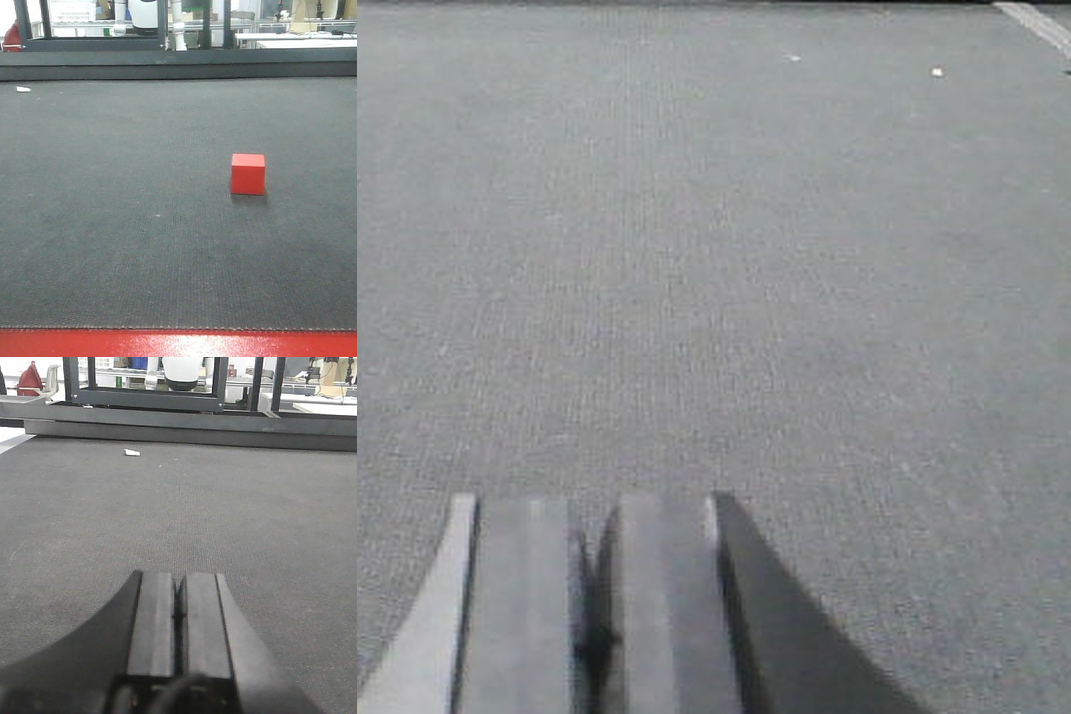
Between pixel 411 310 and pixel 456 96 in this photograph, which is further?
pixel 456 96

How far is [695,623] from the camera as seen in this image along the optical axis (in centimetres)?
9.9

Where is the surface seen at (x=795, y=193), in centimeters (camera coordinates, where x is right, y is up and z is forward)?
(4.0, 8.1, 56.4)

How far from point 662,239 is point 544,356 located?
0.115m

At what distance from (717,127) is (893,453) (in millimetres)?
319

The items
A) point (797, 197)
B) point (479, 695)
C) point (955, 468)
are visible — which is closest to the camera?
point (479, 695)

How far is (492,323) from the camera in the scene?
437mm

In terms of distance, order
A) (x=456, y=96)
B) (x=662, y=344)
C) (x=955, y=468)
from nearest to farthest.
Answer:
(x=955, y=468), (x=662, y=344), (x=456, y=96)

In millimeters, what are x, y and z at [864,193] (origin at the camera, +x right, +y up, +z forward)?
(74, 81, 568)

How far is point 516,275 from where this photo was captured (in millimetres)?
473

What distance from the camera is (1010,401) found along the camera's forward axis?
411 mm

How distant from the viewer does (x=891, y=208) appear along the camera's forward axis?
55.3cm

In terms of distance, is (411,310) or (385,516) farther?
(411,310)

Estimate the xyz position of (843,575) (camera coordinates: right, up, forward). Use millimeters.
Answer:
(35, -60, 326)

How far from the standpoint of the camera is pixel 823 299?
469mm

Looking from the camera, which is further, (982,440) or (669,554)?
(982,440)

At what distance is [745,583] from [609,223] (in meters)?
0.437

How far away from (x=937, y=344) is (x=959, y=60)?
0.390 meters

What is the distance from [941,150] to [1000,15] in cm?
31.6

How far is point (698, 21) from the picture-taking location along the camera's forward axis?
847 mm

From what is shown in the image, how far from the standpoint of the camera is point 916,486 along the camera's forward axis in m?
0.365

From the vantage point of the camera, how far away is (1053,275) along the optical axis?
19.63 inches

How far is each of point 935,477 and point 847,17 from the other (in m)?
0.584
